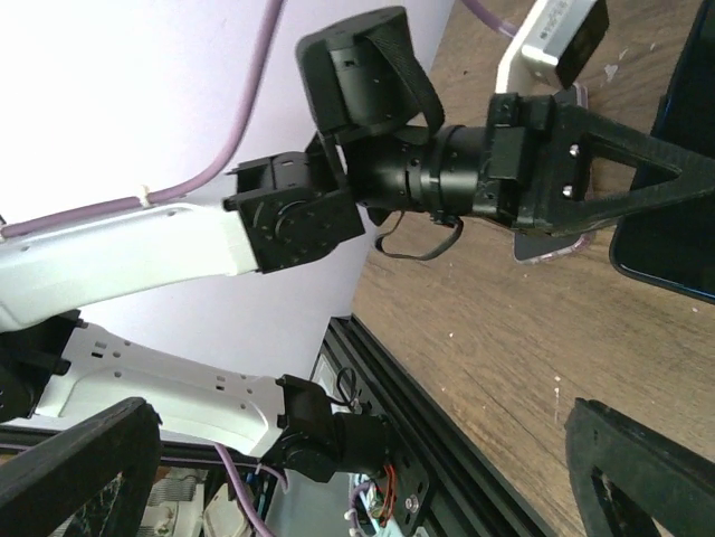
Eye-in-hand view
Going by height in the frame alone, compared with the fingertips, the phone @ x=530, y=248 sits higher.
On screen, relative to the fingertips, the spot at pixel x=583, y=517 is lower.
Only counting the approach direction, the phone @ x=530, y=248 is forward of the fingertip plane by 26.7 cm.
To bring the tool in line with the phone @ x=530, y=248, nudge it right.
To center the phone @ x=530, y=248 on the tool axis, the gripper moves 14.1 cm to the right and 6.8 cm down.
